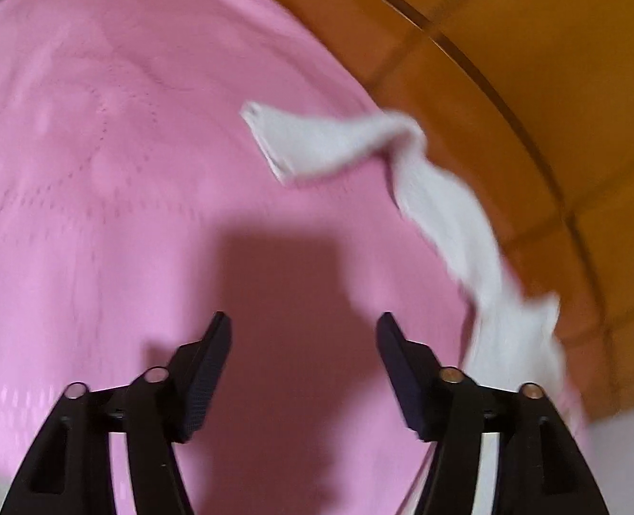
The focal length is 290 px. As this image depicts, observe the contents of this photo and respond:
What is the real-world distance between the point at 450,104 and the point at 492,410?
40.7 centimetres

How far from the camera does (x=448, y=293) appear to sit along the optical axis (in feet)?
0.846

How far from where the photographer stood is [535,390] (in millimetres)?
66

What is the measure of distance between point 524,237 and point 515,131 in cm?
19.4

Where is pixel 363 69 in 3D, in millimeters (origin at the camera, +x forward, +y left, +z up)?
(362, -71, 273)

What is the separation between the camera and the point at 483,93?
12.24 inches

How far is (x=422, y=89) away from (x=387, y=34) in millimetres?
94

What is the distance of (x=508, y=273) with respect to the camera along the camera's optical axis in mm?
437

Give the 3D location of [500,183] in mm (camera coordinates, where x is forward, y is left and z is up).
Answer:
(388, -291, 112)

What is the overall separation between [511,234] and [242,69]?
18.86 inches

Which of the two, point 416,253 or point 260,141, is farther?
point 416,253

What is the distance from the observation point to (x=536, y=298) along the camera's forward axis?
1.589 ft

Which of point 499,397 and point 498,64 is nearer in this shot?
point 499,397

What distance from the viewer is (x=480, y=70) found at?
0.289 meters

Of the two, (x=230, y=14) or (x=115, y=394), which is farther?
(x=230, y=14)

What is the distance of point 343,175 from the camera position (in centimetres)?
22.9

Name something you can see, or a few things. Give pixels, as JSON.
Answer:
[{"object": "pink bed cover", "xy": [67, 165]}]
